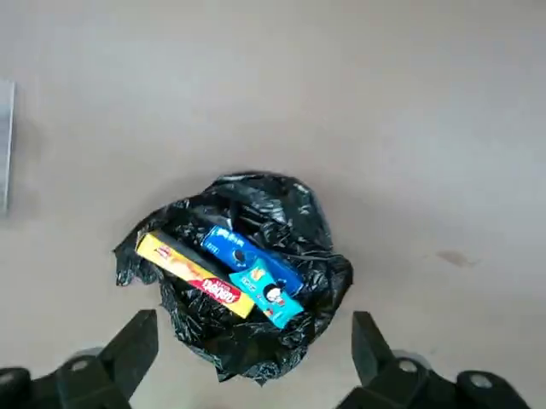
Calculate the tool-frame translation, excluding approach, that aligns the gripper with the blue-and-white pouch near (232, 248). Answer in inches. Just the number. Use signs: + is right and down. [-2.6, 2.4]
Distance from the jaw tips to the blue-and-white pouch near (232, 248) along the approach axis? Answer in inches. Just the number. 14.8
